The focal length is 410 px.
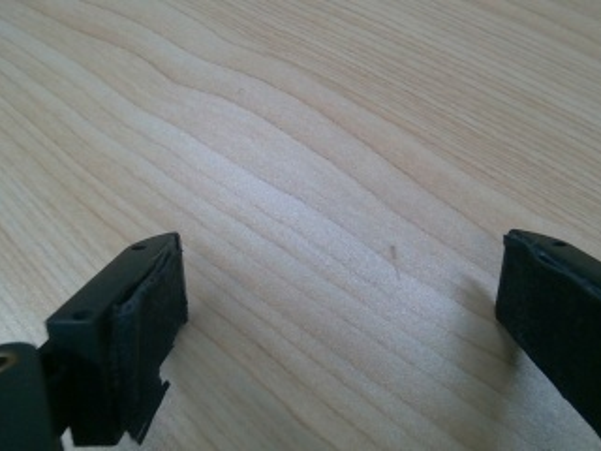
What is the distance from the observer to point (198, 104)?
137mm

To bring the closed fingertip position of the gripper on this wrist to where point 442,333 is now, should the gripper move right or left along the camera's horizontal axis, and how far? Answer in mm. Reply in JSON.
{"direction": "right", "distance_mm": 25}

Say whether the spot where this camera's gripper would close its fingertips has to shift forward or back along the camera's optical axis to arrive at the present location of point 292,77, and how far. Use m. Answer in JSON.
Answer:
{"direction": "forward", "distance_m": 0.031}

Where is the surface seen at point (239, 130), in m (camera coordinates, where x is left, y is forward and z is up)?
(0.020, 0.131, 0.031)

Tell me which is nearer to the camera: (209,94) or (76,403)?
(76,403)

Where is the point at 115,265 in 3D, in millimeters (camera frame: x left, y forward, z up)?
(33, 74, -7)

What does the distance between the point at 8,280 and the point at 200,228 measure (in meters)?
0.05

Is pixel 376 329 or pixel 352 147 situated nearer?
pixel 376 329

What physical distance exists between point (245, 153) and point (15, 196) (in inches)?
2.67

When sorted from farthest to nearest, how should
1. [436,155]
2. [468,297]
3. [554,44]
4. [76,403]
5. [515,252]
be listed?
1. [554,44]
2. [436,155]
3. [468,297]
4. [515,252]
5. [76,403]

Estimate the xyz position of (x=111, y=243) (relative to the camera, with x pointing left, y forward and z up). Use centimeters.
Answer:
(5.2, 11.2, -0.5)

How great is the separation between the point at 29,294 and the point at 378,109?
0.378ft

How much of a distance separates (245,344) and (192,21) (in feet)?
0.42

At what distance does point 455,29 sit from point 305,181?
0.09m

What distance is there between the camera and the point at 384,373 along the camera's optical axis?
0.313 ft

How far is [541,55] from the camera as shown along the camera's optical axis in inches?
5.87

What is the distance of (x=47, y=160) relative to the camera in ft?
0.41

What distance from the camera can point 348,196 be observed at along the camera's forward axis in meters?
0.12

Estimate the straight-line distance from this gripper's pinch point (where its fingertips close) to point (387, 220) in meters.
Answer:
0.02

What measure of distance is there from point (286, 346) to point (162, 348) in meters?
0.03

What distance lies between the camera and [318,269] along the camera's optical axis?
10.8 cm

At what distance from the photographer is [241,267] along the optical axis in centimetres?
10.8

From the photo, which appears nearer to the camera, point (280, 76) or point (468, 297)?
point (468, 297)

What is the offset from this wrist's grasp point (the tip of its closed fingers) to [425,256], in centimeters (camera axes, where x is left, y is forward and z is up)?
(-2.3, -0.3, -0.2)

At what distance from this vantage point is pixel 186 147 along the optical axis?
5.04 inches

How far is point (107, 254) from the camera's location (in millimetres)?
111

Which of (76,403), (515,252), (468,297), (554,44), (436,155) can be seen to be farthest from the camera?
(554,44)
